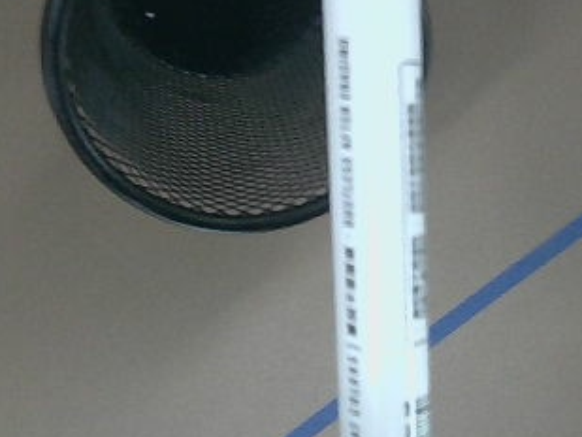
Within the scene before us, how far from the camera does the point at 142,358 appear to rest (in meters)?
0.38

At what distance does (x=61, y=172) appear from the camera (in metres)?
0.33

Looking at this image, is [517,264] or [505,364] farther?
[505,364]

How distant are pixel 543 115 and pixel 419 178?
23.1 cm

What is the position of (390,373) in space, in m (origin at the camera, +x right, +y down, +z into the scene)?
(0.015, 0.024, 0.132)

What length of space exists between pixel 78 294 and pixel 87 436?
77mm

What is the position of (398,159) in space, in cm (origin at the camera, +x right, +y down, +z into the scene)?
(1.6, -0.9, 12.8)

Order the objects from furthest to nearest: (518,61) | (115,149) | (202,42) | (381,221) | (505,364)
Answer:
1. (505,364)
2. (518,61)
3. (202,42)
4. (115,149)
5. (381,221)

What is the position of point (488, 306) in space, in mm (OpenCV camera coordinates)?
(89, 39, 390)

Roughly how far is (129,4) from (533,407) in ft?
0.89

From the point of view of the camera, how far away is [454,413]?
1.379 feet

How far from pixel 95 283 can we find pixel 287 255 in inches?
3.10

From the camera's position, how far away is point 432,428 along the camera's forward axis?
0.42m

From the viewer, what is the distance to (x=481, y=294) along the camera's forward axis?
15.19 inches

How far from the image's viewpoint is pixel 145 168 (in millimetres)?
237

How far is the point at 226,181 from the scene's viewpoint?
252 mm

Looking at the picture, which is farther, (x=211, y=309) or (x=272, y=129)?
(x=211, y=309)

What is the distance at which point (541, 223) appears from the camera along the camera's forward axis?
0.37 m

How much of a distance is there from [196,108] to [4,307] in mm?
130

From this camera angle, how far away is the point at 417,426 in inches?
5.33

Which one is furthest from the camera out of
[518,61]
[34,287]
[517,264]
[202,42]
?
[517,264]

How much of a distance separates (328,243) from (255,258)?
3.1 centimetres
